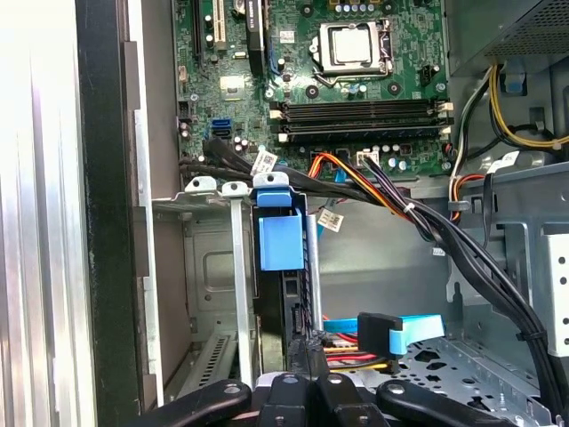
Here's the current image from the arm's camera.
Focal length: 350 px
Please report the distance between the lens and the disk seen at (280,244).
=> 6.7 in
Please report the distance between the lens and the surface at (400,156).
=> 12.5 in
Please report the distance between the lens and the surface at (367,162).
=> 11.2 in
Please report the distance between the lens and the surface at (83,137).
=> 6.0 in
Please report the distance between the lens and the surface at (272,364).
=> 6.9 in
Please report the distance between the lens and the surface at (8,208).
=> 12.6 in
